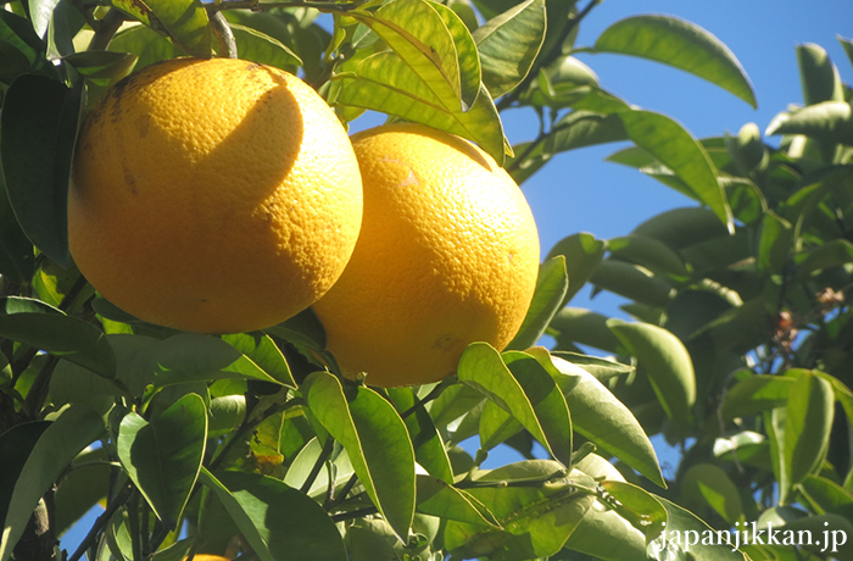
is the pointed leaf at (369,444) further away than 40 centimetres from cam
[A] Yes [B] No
A
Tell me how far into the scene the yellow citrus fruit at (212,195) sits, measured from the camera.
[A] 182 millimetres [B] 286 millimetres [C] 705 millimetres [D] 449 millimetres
D
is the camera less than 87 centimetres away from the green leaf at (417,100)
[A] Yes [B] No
A
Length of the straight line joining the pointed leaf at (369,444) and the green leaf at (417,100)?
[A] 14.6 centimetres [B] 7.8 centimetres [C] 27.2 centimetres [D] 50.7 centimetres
A
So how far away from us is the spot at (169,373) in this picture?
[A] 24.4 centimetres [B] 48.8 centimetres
B
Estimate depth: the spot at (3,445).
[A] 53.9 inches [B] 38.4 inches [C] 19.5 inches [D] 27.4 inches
C
